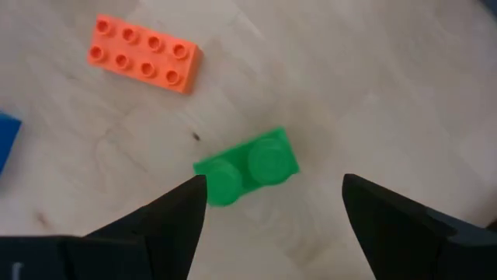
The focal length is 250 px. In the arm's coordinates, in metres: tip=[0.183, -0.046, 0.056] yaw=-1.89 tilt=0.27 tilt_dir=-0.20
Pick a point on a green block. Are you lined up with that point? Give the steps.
Green block: at (258, 164)
Going straight down, the gripper lands at: (270, 169)
Gap right in the image ≈ -0.007 m
Gap up in the image ≈ 0.003 m
Image right, in the arm's axes = (cos(yaw), sin(yaw)) = (cos(-1.89), sin(-1.89)) = (-0.314, -0.949)
Image up, in the arm's axes = (-sin(yaw), cos(yaw)) = (0.949, -0.314)
Move = gap right * image right + gap up * image up = -0.007 * (-0.314, -0.949) + 0.003 * (0.949, -0.314) = (0.005, 0.006) m
Target = tip + move = (0.183, -0.046) + (0.005, 0.006) = (0.188, -0.040) m
Length of the move = sqrt(0.005^2 + 0.006^2) = 0.008 m
Lined up (within 0.02 m)? 0.008 < 0.02, so yes
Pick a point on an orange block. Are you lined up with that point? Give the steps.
Orange block: at (138, 53)
Going straight down, the gripper lands at: (270, 169)
Gap right in the image ≈ -0.080 m
Gap up in the image ≈ 0.067 m
Image right, in the arm's axes = (cos(yaw), sin(yaw)) = (cos(-1.89), sin(-1.89)) = (-0.314, -0.949)
Image up, in the arm's axes = (-sin(yaw), cos(yaw)) = (0.949, -0.314)
Move = gap right * image right + gap up * image up = -0.080 * (-0.314, -0.949) + 0.067 * (0.949, -0.314) = (0.089, 0.055) m
Target = tip + move = (0.183, -0.046) + (0.089, 0.055) = (0.272, 0.009) m
Length of the move = sqrt(0.089^2 + 0.055^2) = 0.105 m
Lined up (within 0.02 m)? 0.105 >= 0.02, so no
